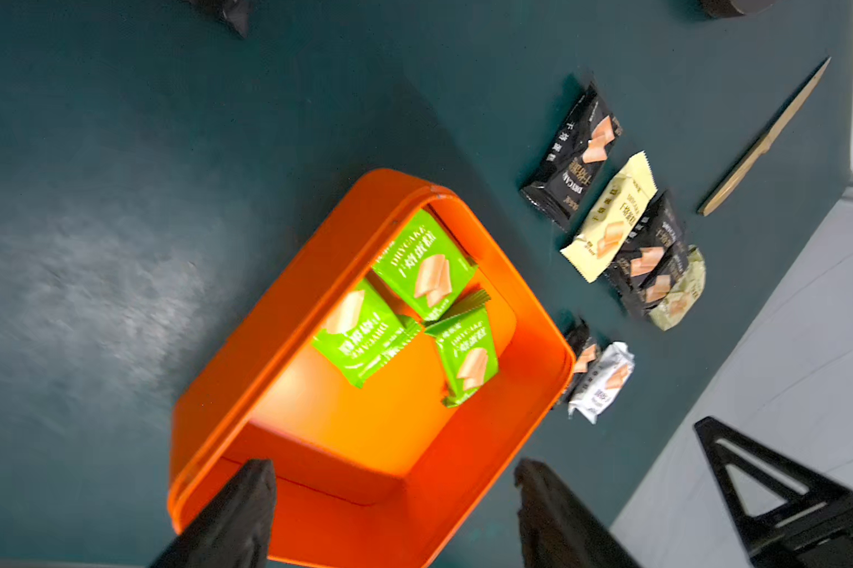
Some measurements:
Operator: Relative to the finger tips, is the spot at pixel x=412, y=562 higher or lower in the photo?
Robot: Lower.
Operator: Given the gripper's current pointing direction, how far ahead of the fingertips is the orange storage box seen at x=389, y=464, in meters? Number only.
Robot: 0.124
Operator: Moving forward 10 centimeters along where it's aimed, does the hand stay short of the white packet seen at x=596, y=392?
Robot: Yes.
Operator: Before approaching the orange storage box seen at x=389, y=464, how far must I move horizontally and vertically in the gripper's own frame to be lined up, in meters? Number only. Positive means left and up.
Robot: [0.006, -0.155]
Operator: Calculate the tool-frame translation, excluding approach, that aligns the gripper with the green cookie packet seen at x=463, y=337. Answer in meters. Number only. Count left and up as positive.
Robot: [-0.044, -0.058]
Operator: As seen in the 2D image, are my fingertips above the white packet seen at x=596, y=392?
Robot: No.
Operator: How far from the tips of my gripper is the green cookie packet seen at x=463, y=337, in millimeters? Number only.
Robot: 157
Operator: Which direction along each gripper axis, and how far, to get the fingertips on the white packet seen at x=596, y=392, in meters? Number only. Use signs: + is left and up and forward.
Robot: [-0.190, -0.167, 0.207]
